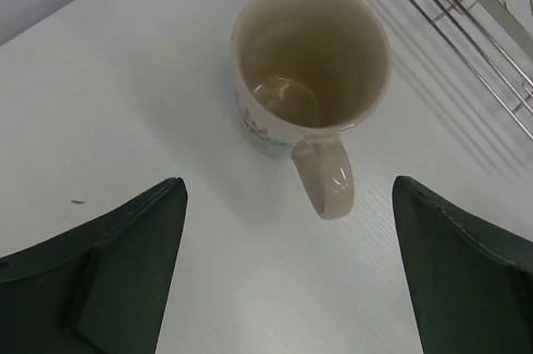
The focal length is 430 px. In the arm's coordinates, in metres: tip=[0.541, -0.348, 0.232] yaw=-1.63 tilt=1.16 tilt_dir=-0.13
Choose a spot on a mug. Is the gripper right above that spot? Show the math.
Mug: pixel (309, 47)
Spot straight below the gripper: (254, 227)
Offset right in the picture ≈ 0.031 m
Offset up in the picture ≈ 0.120 m
Picture right, in the arm's axes = (cos(yaw), sin(yaw)) = (cos(-1.63), sin(-1.63)) = (-0.059, -0.998)
Picture up, in the arm's axes = (-sin(yaw), cos(yaw)) = (0.998, -0.059)
Move = offset right · picture right + offset up · picture up = 0.031 · (-0.059, -0.998) + 0.120 · (0.998, -0.059) = (0.118, -0.038) m
Target = tip + move = (0.541, -0.348) + (0.118, -0.038) = (0.659, -0.386) m
Distance to move = √(0.118² + (-0.038)²) = 0.124 m
Lined up (within 0.02 m)? 0.124 ≥ 0.02, so no
